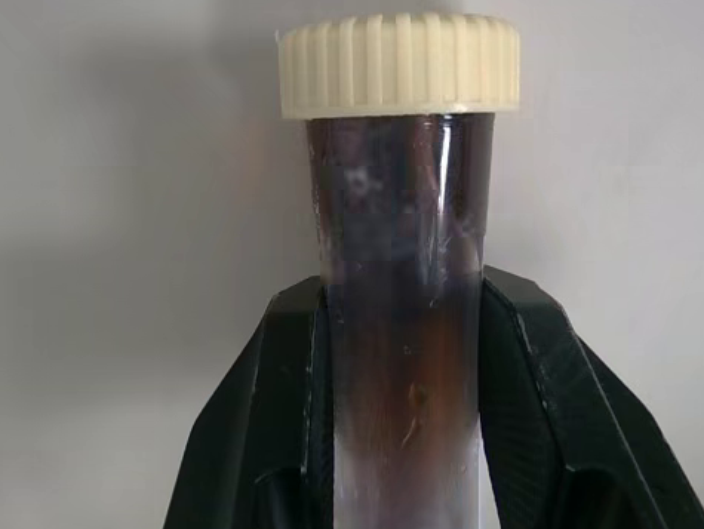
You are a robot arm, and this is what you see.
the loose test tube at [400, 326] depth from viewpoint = 0.080 m
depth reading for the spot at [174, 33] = 0.095 m
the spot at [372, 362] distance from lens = 0.083 m
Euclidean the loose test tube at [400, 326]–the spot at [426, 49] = 0.036 m
